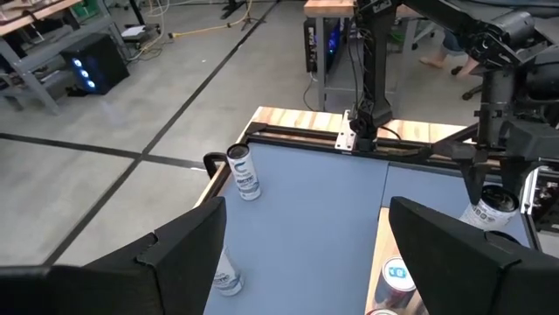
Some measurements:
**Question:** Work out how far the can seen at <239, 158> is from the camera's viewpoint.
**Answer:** 64.4 centimeters

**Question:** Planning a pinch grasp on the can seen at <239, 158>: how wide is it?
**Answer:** 5.2 centimeters

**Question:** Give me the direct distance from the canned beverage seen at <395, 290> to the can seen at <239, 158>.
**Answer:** 40.3 centimeters

